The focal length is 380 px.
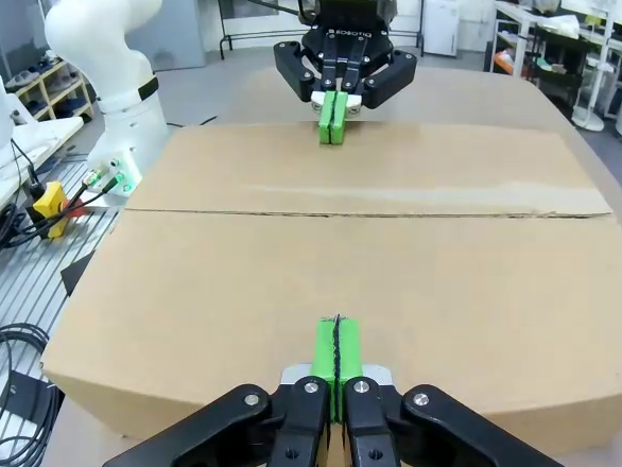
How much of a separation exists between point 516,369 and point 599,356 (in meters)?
0.049

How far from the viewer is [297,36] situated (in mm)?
3565

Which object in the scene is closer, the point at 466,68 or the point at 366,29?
the point at 366,29

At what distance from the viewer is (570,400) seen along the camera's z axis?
13.0 cm

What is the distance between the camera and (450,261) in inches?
7.72

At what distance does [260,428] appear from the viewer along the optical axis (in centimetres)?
9.6

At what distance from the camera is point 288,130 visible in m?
0.311

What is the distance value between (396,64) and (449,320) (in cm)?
22.2

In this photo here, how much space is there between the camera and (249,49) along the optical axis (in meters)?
3.715

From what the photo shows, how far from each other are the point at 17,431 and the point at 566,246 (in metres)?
0.598

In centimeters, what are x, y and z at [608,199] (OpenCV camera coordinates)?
(37.7, -4.4, 38.5)

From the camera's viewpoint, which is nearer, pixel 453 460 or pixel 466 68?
pixel 453 460

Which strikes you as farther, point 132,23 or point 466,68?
point 466,68

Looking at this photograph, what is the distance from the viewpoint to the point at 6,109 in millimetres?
630

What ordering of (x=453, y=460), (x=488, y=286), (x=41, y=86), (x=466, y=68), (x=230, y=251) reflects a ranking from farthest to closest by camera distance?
(x=466, y=68)
(x=41, y=86)
(x=230, y=251)
(x=488, y=286)
(x=453, y=460)

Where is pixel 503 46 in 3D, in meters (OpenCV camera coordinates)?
(1.541, -1.509, 2.581)

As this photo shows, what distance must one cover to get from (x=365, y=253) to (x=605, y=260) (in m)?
0.150

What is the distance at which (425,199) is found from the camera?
23.6cm

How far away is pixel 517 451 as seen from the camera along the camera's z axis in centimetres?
7.2

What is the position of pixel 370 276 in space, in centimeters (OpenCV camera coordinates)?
(3.0, 2.2, 19.3)

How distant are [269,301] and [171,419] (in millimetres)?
79

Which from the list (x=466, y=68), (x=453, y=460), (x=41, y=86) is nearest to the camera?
(x=453, y=460)

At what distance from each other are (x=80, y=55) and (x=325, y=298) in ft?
1.778
